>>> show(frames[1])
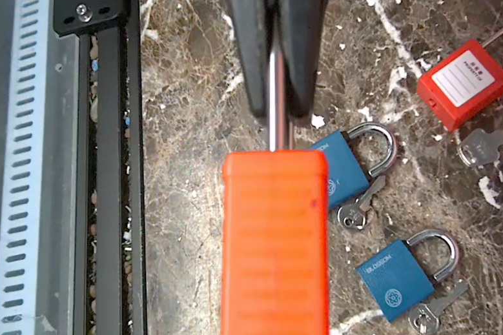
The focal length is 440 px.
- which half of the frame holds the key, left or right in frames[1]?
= right
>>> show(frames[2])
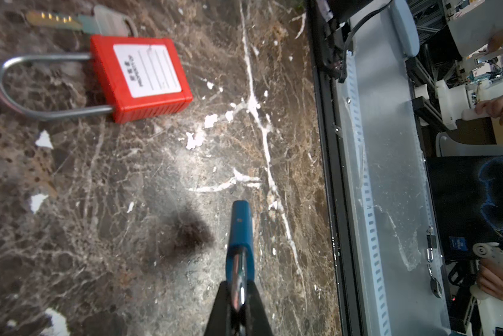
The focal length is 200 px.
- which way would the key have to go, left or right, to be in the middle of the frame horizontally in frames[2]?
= right
